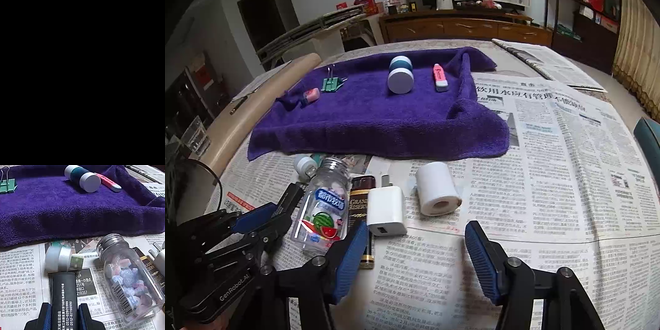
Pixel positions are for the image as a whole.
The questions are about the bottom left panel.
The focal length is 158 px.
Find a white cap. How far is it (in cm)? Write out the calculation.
Location: (57, 258)
Edges: (57, 270), (59, 245)
Size in the image = √((59 − 57)² + (270 − 245)²) = 25 px
True size ≈ 2.3 cm
Distance = focal length × true size ÷ size in the image = 158 × 2.3 ÷ 25 = 14.5 cm
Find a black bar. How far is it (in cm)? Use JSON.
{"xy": [64, 313], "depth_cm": 11.7}
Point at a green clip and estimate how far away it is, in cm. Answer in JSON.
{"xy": [5, 185], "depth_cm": 25.0}
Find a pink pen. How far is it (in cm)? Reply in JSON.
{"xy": [109, 183], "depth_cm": 26.5}
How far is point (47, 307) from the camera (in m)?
0.112
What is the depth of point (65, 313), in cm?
11.7
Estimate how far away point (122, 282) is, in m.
0.126
